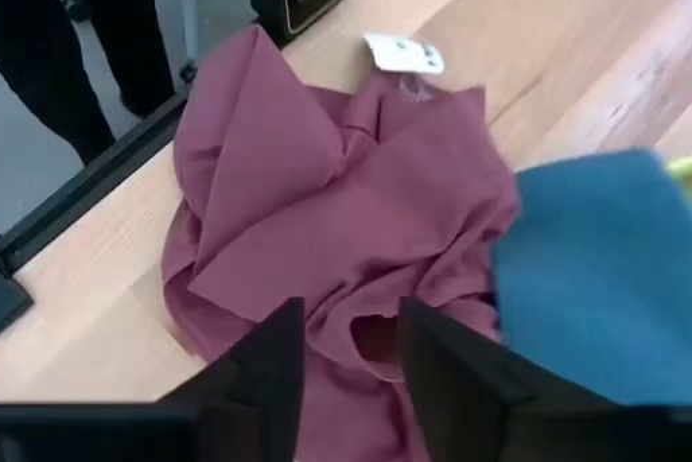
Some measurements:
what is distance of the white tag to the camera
21.4 centimeters

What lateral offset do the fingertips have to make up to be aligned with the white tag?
right by 3.6 centimeters

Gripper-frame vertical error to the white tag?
up by 6.7 centimeters

